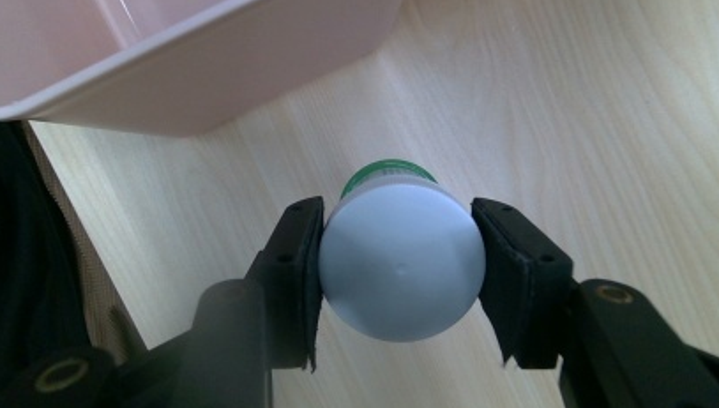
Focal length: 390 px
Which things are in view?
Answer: Lidded container, gripper, pink bin, wooden surface, dark fabric
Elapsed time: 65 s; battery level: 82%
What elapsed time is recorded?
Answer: The recorded elapsed time is 65 s.
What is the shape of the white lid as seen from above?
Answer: Round
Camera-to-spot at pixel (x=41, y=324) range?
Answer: about 28.3 cm
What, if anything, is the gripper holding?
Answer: The gripper is holding a container with a white lid.
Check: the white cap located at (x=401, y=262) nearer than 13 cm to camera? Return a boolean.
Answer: true
